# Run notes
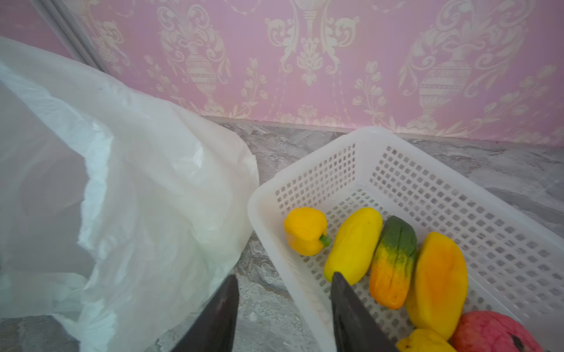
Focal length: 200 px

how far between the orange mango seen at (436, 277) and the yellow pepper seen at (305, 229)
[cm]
It's about 17.0 cm.
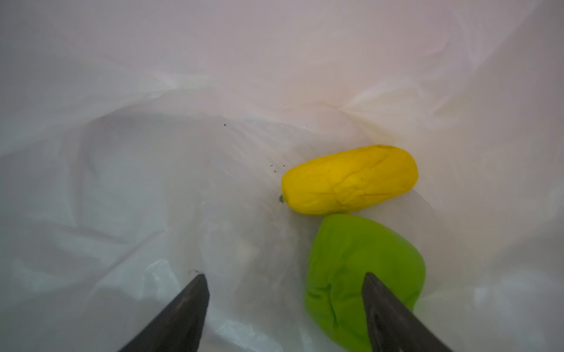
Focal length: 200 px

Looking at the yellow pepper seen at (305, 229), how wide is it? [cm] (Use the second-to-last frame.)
I'd put it at 6.0 cm.
